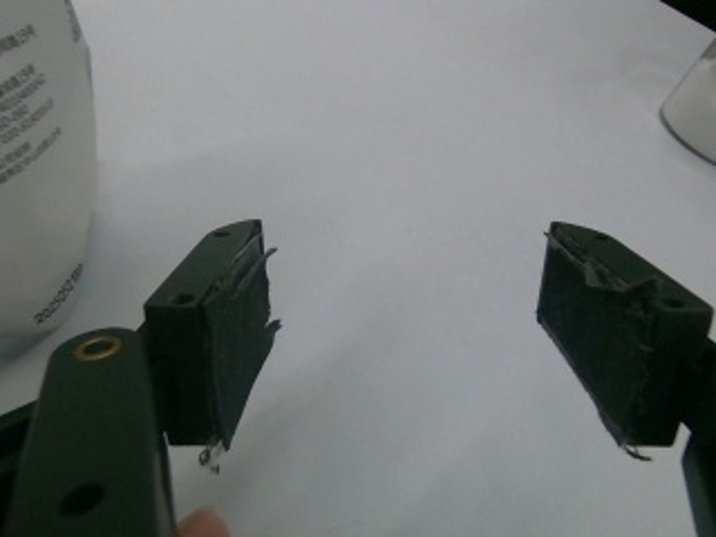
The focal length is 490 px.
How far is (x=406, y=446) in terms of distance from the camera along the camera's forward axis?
0.458 ft

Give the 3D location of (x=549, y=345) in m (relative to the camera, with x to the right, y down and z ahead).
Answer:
(0.070, 0.028, 0.176)

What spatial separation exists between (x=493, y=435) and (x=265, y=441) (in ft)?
0.226

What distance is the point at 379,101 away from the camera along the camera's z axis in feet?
0.833

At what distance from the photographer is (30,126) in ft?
0.335

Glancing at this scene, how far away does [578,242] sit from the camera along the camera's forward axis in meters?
0.096

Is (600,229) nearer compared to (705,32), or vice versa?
(600,229)

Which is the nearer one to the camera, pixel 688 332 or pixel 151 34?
pixel 688 332

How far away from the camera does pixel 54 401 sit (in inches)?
2.47

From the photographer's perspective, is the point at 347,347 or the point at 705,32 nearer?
the point at 347,347

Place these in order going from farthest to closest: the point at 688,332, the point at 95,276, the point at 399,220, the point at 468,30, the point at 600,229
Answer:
the point at 468,30 > the point at 600,229 > the point at 399,220 > the point at 95,276 > the point at 688,332

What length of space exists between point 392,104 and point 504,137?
0.063 m

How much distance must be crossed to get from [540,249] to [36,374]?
18.6 centimetres

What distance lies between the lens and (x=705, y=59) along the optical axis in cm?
28.8

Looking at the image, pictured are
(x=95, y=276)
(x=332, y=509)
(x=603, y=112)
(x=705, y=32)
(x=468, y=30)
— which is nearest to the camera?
(x=332, y=509)

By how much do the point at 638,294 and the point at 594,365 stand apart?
1.8 cm

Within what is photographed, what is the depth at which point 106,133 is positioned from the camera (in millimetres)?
193

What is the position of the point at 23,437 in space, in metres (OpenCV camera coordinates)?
(-0.047, 0.024, 0.069)

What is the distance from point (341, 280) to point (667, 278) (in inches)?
4.32

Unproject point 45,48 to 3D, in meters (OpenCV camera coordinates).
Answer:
(-0.065, -0.046, 0.102)

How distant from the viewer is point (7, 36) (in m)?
0.093

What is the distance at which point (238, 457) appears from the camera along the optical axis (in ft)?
0.418

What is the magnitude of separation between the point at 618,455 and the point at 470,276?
78 mm
